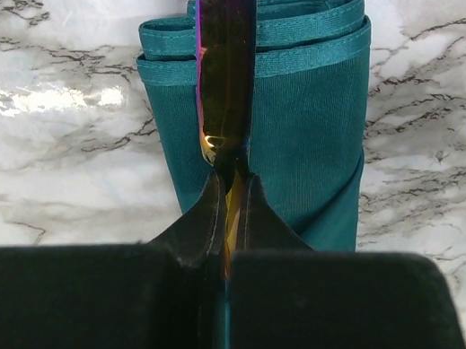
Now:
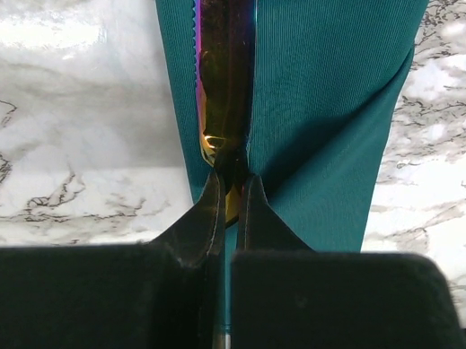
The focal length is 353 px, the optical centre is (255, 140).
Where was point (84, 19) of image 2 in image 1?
[90, 170]
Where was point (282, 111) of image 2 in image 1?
hidden
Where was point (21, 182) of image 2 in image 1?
hidden
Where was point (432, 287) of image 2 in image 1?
on the gripper
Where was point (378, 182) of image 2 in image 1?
hidden
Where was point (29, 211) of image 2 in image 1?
hidden
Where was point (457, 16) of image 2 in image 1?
[378, 132]
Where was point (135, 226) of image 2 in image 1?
hidden
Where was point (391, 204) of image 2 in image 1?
hidden
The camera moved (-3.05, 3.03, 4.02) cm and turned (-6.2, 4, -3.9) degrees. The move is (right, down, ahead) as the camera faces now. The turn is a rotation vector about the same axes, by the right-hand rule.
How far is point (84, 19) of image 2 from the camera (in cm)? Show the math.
Same point in image 1: (90, 170)
Lens distortion: small
Without the rotation = (90, 170) rotated by (6.2, -4, 3.9) degrees = (59, 120)
Shift in y = 120 − 19 = 101 px
Pixels from centre = 120 − 140 = -20 px
Depth = (focal length × move down − pixels from centre × move ahead) / shift = (353 × 3.03 − (-20) × 4.02) / 101 = (1069.59 − (-80.4)) / 101 = 1149.99 / 101 = 11.4 cm
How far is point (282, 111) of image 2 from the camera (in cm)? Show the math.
Same point in image 1: hidden, so can't triangulate
Depth by eye ≈ 14.6 cm
